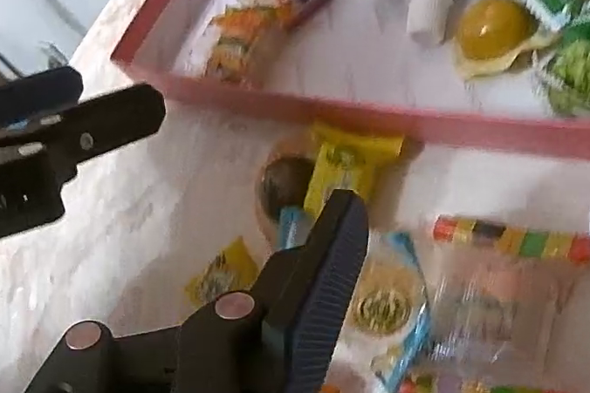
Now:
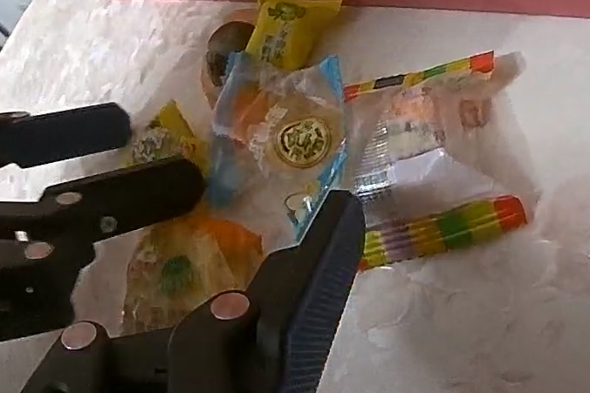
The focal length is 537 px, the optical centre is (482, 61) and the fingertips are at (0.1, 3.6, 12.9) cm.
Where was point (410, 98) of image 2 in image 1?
[494, 271]
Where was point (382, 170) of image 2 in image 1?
[464, 338]
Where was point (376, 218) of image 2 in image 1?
[455, 373]
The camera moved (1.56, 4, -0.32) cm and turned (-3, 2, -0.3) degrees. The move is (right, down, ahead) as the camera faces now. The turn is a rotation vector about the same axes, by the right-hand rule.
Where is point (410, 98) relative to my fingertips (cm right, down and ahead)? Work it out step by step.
In image 1: (494, 271)
Lens distortion: too large to triangulate
Depth by eye ≈ 14.5 cm
Right of the camera = (x - centre x) × depth / focal length = (410 - 482) × 14.5 / 537 = -1.9 cm
Down from the camera = (y - centre y) × depth / focal length = (98 - 61) × 14.5 / 537 = 1.0 cm
From the fingertips = (right, down, depth) - fingertips = (-1.9, 1.0, 14.5) - (0.1, 3.6, 12.9) = (-2.0, -2.6, 1.6) cm
Between the fingers? no
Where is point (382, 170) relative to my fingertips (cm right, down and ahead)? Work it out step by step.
In image 1: (464, 338)
Lens distortion: too large to triangulate
Depth by eye ≈ 13.0 cm
Right of the camera = (x - centre x) × depth / focal length = (382 - 482) × 13.0 / 537 = -2.4 cm
Down from the camera = (y - centre y) × depth / focal length = (170 - 61) × 13.0 / 537 = 2.6 cm
From the fingertips = (right, down, depth) - fingertips = (-2.4, 2.6, 13.0) - (0.1, 3.6, 12.9) = (-2.5, -1.0, 0.1) cm
Between the fingers? maybe
